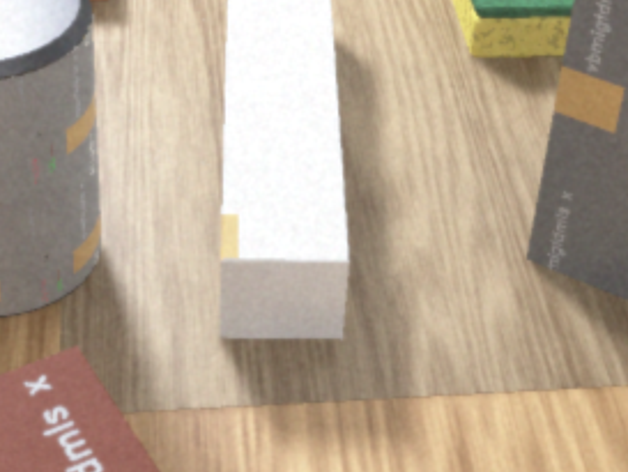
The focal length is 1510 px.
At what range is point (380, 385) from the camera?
20.64 inches

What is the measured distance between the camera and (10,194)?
0.50 m

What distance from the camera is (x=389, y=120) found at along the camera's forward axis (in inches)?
25.09

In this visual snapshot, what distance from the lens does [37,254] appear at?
52.1cm

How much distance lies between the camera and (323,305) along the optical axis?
527mm

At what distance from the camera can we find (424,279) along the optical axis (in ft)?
1.85

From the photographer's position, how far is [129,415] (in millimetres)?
510

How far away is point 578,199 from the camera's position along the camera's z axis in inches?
21.47

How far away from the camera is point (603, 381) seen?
0.53 meters
